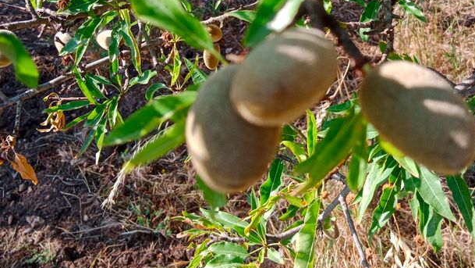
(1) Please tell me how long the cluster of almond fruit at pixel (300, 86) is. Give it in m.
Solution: 0.085 m.
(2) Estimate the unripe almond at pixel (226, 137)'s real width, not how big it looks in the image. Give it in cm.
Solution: 2.8 cm.
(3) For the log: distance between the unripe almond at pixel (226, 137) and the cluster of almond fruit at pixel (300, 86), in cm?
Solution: 3.0 cm.
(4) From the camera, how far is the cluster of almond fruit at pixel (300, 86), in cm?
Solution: 22.9 cm.
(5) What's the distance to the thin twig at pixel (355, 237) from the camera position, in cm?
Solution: 50.2 cm.
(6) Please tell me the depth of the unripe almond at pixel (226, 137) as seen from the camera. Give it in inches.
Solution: 9.4 in.
